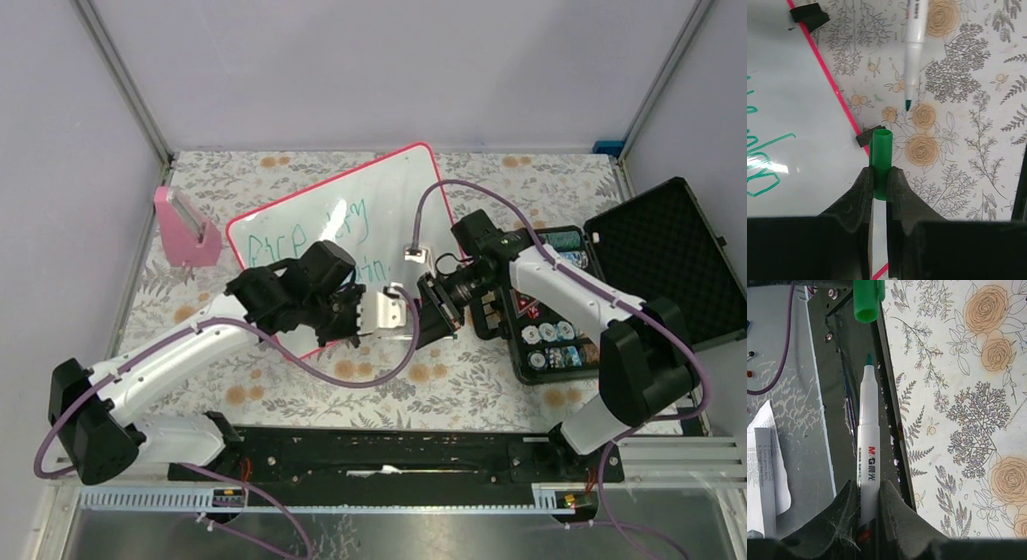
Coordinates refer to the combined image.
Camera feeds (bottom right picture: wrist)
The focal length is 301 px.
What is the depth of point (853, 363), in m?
0.39
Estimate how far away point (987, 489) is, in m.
0.26
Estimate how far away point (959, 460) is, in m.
0.28
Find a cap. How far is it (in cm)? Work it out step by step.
Location: (868, 297)
Edges: (853, 301), (881, 301)
Span in the image = 881 - 853 = 28 px
Actual span ≈ 1.2 cm
Depth = focal length × actual span / span in the image = 301 × 1.2 / 28 = 12.9 cm
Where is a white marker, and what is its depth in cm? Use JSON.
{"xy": [868, 446], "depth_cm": 13.2}
